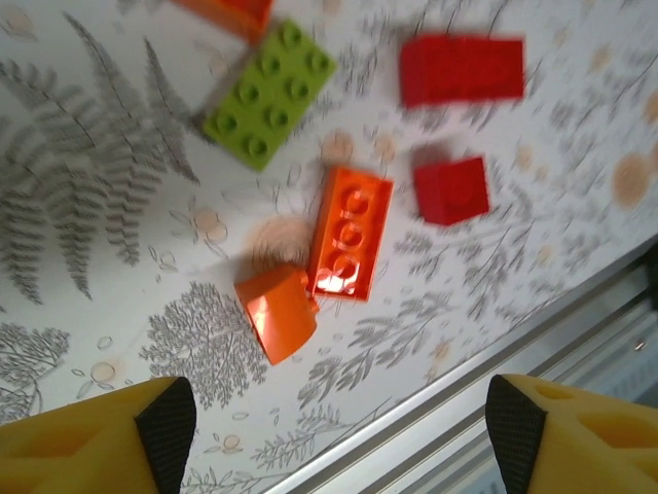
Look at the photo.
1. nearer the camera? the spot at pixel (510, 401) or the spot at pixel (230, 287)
spot at pixel (510, 401)
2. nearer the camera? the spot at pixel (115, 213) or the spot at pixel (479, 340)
spot at pixel (115, 213)
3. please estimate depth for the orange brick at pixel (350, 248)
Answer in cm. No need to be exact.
20
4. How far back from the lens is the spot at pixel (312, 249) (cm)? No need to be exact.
20
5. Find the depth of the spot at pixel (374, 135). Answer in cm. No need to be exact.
21
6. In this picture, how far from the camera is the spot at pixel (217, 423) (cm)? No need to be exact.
20
